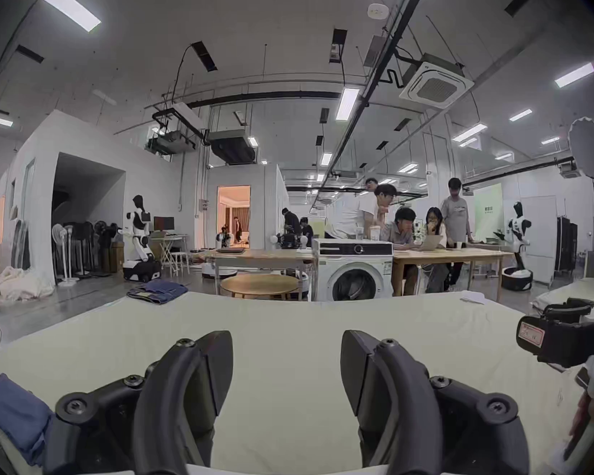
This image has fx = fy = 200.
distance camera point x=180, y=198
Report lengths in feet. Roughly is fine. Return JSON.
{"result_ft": 18}
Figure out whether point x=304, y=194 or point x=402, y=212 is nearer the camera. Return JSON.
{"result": "point x=402, y=212"}
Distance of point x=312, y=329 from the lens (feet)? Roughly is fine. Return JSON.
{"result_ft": 2}
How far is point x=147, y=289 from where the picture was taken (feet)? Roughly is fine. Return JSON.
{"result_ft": 3}
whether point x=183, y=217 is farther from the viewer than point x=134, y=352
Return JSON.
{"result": true}
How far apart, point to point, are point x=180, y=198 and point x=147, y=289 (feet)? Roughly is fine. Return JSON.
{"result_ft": 18}
